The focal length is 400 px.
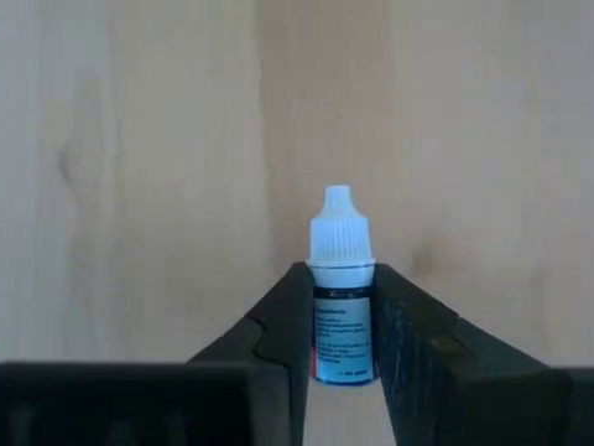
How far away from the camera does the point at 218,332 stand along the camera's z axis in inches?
5.05

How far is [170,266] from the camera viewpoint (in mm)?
128

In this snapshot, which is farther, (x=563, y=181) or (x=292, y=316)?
(x=563, y=181)

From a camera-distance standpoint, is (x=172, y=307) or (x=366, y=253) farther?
(x=172, y=307)

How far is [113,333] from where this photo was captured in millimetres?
125

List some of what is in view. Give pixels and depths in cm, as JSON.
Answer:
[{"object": "bottle", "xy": [342, 304], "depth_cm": 9.3}]

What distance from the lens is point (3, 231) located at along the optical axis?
12.4cm

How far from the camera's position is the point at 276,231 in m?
0.13

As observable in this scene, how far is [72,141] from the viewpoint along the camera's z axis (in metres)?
0.13

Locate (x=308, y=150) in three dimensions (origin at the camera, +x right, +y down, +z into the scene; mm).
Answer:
(4, -24, 134)

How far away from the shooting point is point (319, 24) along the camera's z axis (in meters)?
0.14

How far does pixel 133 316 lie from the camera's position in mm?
126

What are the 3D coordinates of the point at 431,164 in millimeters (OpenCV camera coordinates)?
(47, -21, 138)

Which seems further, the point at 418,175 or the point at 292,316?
the point at 418,175

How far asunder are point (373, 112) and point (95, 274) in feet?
0.35

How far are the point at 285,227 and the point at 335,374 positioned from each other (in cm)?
5.3

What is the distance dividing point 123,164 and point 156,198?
0.051 feet

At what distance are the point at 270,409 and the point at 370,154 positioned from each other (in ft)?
0.35
